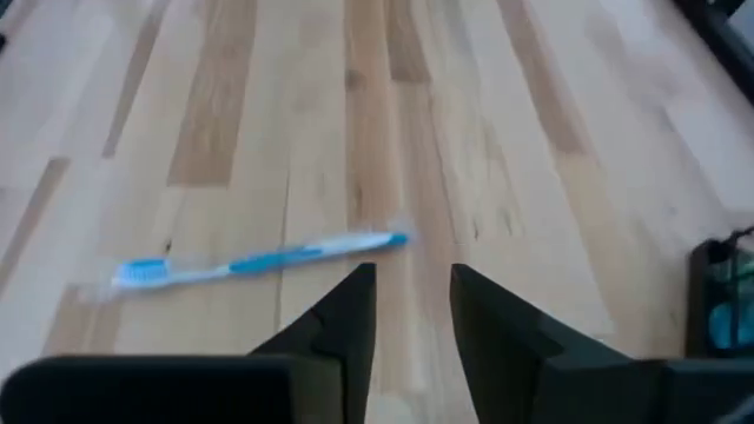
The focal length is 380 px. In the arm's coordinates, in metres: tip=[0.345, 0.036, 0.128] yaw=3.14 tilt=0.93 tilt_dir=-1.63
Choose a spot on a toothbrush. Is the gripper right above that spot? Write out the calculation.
Toothbrush: pixel (143, 275)
Where the gripper would land: (377, 371)
Error right in the picture ≈ -0.151 m
Error up in the picture ≈ 0.054 m
Picture right, in the arm's axes = (cos(yaw), sin(yaw)) = (cos(3.14), sin(3.14)) = (-1.000, 0.002)
Picture up, in the arm's axes = (-sin(yaw), cos(yaw)) = (-0.002, -1.000)
Move = error right × picture right + error up × picture up = -0.151 × (-1.000, 0.002) + 0.054 × (-0.002, -1.000) = (0.151, -0.054) m
New position = tip + move = (0.345, 0.036) + (0.151, -0.054) = (0.496, -0.018) m
Distance to move = √(0.151² + (-0.054)²) = 0.160 m
Lined up (within 0.02 m)? 0.160 ≥ 0.02, so no
